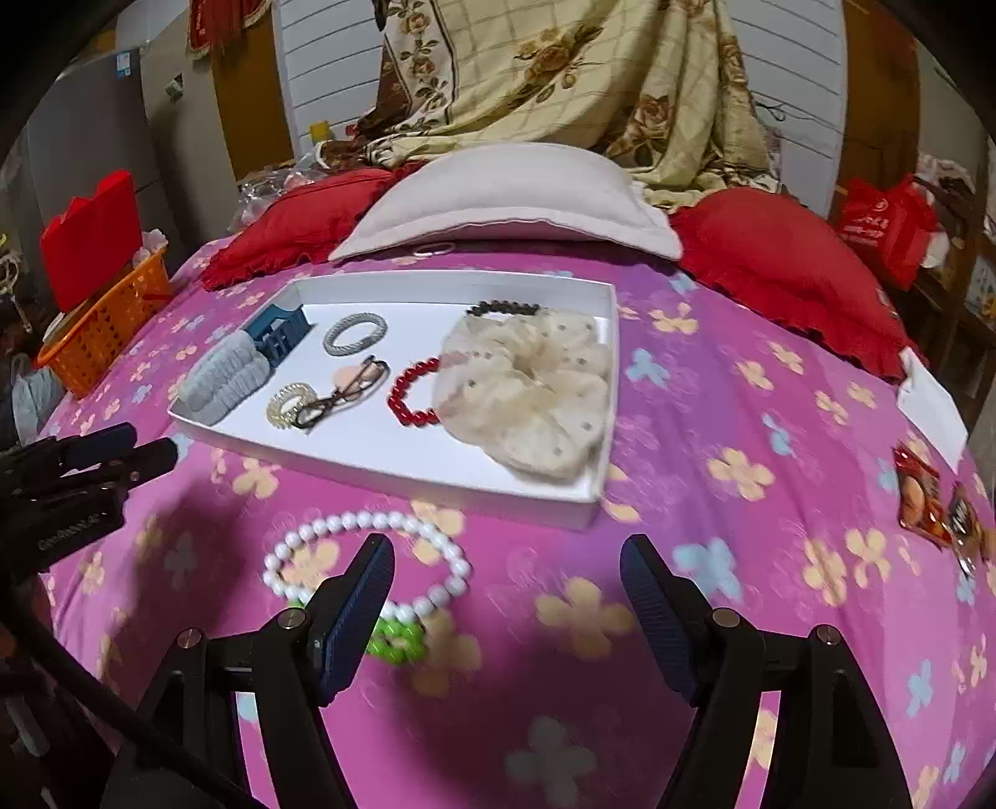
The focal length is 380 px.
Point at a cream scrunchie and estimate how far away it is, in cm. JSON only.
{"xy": [520, 389], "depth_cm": 21.5}
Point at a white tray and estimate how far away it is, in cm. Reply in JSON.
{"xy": [361, 445], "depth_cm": 23.6}
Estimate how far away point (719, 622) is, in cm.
6.8
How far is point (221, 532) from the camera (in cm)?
19.6
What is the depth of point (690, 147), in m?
0.625
